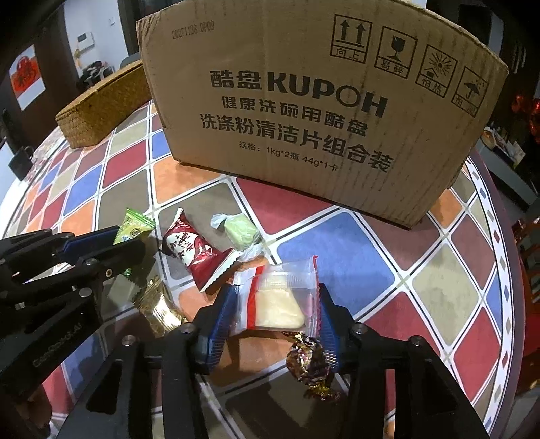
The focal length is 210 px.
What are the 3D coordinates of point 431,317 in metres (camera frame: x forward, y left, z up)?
(0.112, -0.118, -0.063)

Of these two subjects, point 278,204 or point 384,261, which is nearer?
point 384,261

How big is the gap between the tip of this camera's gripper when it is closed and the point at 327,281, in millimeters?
35

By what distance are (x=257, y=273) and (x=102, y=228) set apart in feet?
0.546

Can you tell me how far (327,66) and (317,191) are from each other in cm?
9.6

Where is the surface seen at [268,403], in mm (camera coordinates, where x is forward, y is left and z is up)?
(92, 3, -100)

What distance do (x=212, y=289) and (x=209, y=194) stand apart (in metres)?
0.083

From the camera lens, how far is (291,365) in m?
0.095

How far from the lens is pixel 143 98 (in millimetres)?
300

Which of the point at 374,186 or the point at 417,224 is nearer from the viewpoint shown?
the point at 374,186

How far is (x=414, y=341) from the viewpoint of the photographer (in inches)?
2.48

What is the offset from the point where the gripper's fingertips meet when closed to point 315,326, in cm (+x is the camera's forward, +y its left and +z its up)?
(-3.1, -2.0, -1.2)

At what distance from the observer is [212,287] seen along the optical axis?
12.8 cm

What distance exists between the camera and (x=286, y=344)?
0.111 metres

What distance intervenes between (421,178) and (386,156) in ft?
0.094

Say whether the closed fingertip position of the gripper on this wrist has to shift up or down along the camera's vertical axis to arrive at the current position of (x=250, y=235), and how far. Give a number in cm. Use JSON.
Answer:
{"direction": "up", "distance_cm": 3.4}

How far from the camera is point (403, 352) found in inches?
2.45

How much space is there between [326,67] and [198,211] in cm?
13.7

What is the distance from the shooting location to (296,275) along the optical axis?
110 millimetres

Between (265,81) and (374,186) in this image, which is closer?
(265,81)

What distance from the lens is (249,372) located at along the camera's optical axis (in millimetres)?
102

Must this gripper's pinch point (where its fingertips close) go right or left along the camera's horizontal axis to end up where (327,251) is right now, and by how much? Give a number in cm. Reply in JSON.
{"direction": "right", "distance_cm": 3.7}

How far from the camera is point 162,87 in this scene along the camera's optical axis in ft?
0.363

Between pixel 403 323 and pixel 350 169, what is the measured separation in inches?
4.40

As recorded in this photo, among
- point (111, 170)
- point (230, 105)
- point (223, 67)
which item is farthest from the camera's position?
point (111, 170)

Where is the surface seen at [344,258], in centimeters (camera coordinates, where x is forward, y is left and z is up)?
(13.9, -5.0, -1.8)

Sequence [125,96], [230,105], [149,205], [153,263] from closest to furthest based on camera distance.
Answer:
1. [230,105]
2. [153,263]
3. [149,205]
4. [125,96]
